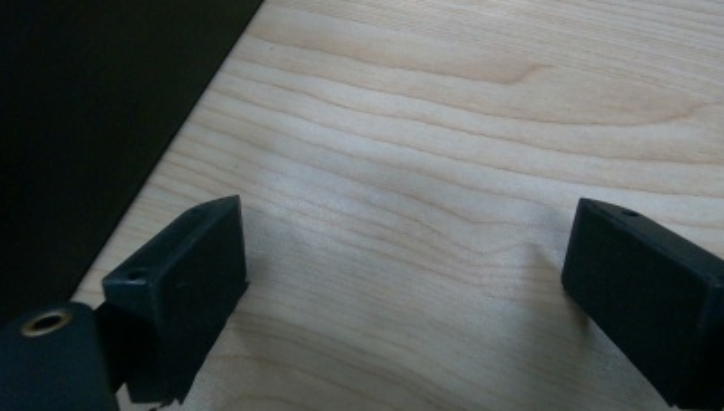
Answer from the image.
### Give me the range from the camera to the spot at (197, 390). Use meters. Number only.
0.089

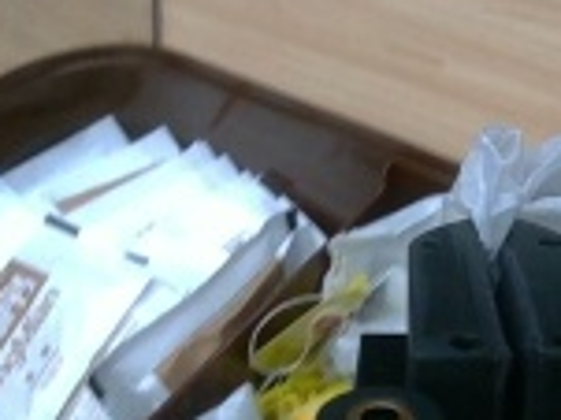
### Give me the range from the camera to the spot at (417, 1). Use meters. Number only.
0.387

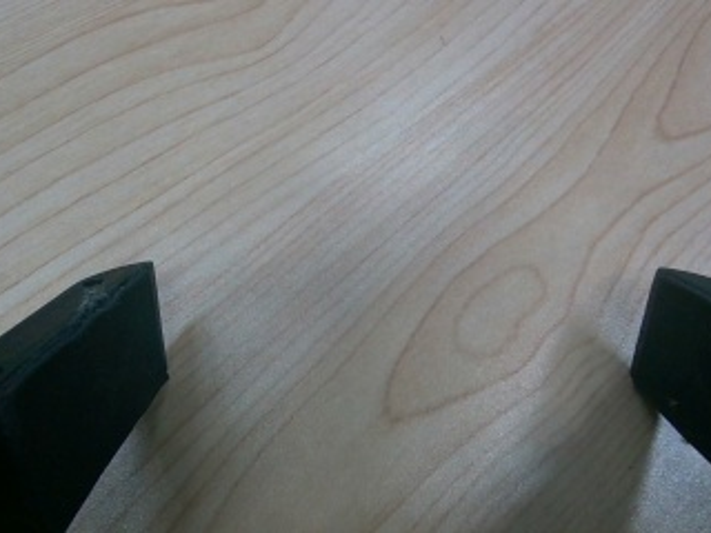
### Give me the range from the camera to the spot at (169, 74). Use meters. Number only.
0.129

